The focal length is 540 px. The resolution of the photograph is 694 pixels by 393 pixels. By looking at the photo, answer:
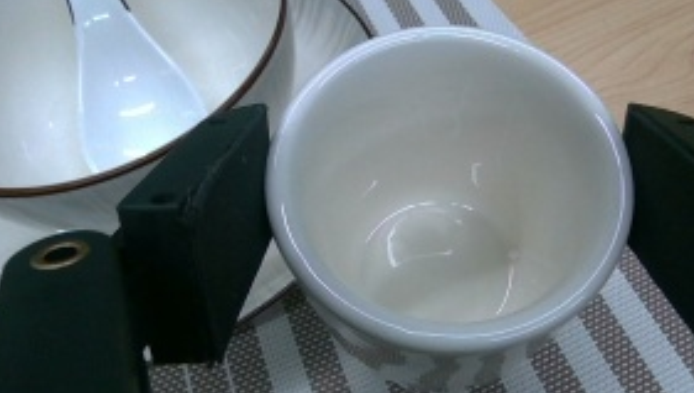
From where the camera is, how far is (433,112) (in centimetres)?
12.4

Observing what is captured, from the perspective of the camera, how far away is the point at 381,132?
124 mm

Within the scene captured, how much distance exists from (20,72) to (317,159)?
0.142m

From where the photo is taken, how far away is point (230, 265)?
88 mm

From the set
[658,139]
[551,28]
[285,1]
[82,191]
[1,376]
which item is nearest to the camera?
[1,376]

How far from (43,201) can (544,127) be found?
0.398ft

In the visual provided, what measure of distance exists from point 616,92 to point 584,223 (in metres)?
0.150

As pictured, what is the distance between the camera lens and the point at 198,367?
7.40 inches

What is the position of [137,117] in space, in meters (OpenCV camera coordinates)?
(-0.072, -0.028, 0.195)

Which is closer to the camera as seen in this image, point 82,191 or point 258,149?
point 258,149

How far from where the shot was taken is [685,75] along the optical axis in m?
0.219

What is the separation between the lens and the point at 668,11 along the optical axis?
0.239 metres

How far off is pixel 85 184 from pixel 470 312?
0.099 meters

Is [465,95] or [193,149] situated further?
[465,95]

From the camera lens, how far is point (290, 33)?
16.9cm

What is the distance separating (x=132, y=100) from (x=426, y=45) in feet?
0.412

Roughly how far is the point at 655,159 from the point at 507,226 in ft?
0.170

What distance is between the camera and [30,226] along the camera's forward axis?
0.522 feet

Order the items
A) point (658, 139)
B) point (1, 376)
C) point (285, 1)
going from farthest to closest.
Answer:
point (285, 1) → point (658, 139) → point (1, 376)

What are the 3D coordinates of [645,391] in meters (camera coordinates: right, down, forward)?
(0.095, 0.062, 0.163)

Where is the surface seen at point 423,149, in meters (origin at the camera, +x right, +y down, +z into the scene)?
(0.019, -0.012, 0.131)

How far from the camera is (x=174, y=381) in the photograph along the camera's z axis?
187mm

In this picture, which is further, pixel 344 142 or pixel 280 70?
pixel 280 70
